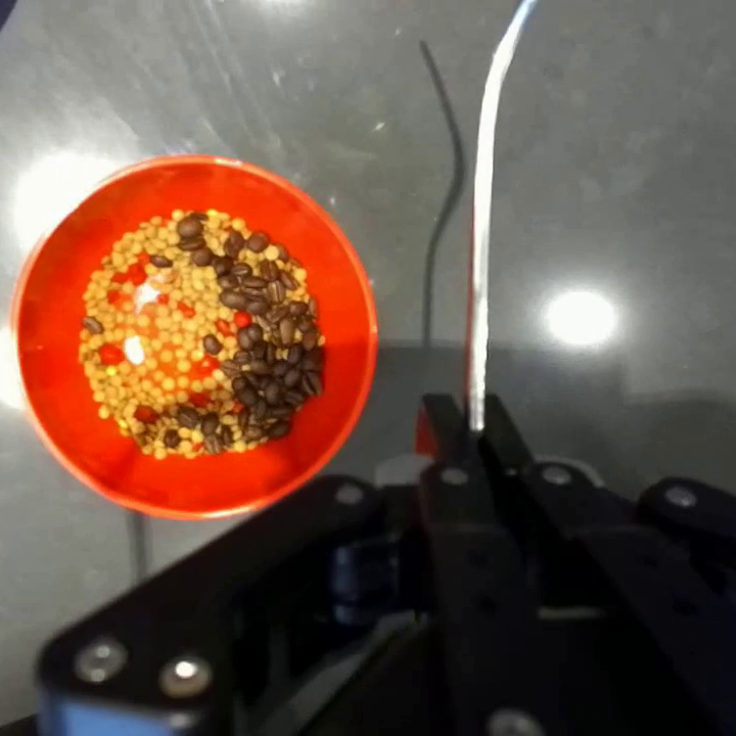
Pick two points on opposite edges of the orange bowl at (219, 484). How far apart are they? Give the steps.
Physical size ~ 14.0 cm
Edges: (65, 465), (327, 213)
Size in pixels = sqrt((327 - 65)**2 + (465 - 213)**2) = 364 px
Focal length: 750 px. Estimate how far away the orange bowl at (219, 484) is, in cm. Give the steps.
Depth = focal length * physical size / size in pixels = 750 * 14.0 / 364 = 28.8 cm
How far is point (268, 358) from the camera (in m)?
0.327
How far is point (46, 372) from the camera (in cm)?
29.7
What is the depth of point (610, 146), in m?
0.351
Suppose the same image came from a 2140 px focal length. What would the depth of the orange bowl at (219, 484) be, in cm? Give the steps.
Depth = focal length * physical size / size in pixels = 2140 * 14.0 / 364 = 82.3 cm
